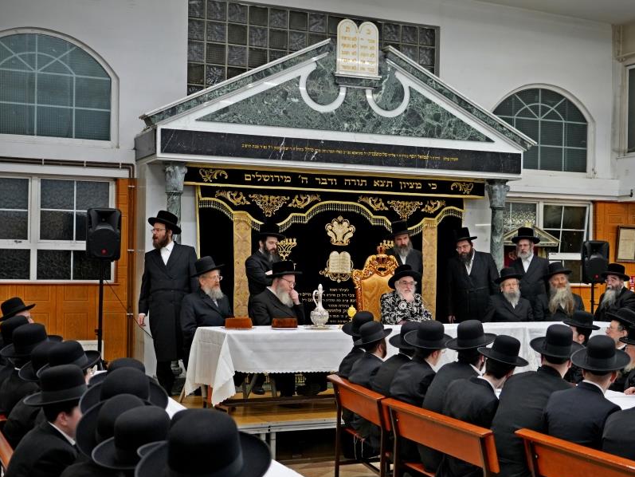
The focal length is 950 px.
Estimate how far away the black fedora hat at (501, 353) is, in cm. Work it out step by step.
Edge pixels: (480, 349), (528, 362)
Actual span ≈ 33.3 cm
Span in pixels = √((528 - 480)² + (362 - 349)²) = 50 px
Depth = focal length × actual span / span in pixels = 950 × 33.3 / 50 = 632.7 cm
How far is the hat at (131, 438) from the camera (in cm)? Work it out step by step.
Edge pixels: (101, 466), (161, 408)
Actual span ≈ 29.9 cm
Span in pixels = √((161 - 101)² + (466 - 408)²) = 83 px
Depth = focal length × actual span / span in pixels = 950 × 29.9 / 83 = 342.2 cm
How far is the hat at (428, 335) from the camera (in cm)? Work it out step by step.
Edge pixels: (404, 338), (451, 338)
Actual span ≈ 35.2 cm
Span in pixels = 451 - 404 = 47 px
Depth = focal length × actual span / span in pixels = 950 × 35.2 / 47 = 711.5 cm
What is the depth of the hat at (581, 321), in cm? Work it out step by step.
Edge pixels: (563, 320), (600, 328)
Actual span ≈ 35.0 cm
Span in pixels = √((600 - 563)² + (328 - 320)²) = 38 px
Depth = focal length × actual span / span in pixels = 950 × 35.0 / 38 = 875.0 cm
